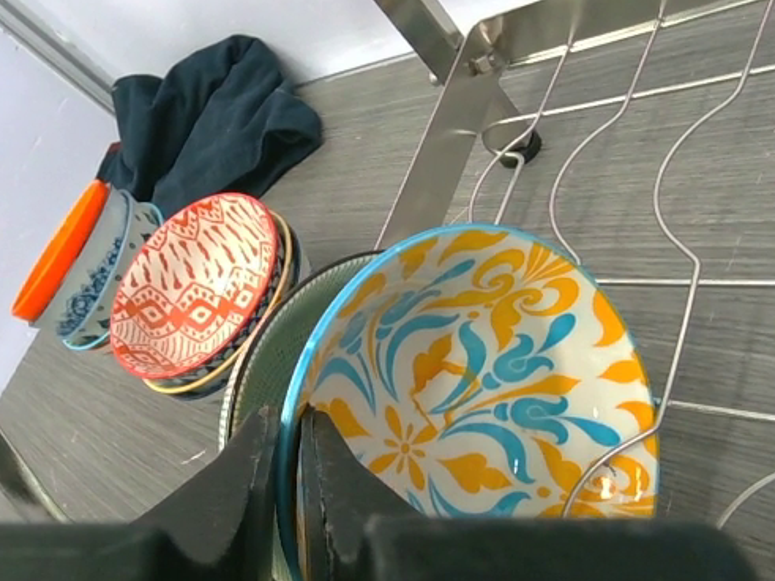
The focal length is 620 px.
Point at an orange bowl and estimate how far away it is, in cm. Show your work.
Position in the image: (70, 239)
Endpoints: (21, 317), (103, 183)
Size in the image = √((103 - 21)² + (317 - 183)²) = 157 px
Actual size ≈ 10.6 cm
Depth = focal length × actual size / size in the image = 620 × 10.6 / 157 = 41.9 cm
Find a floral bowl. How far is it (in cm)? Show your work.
Position in the image: (93, 302)
Endpoints: (79, 349), (143, 203)
Size in the image = √((143 - 79)² + (349 - 203)²) = 159 px
Actual size ≈ 11.4 cm
Depth = focal length × actual size / size in the image = 620 × 11.4 / 159 = 44.5 cm
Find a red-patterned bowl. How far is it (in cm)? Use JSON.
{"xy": [191, 289], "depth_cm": 39.3}
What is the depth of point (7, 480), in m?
0.169
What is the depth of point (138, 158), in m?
0.595
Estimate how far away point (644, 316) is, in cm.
24.4
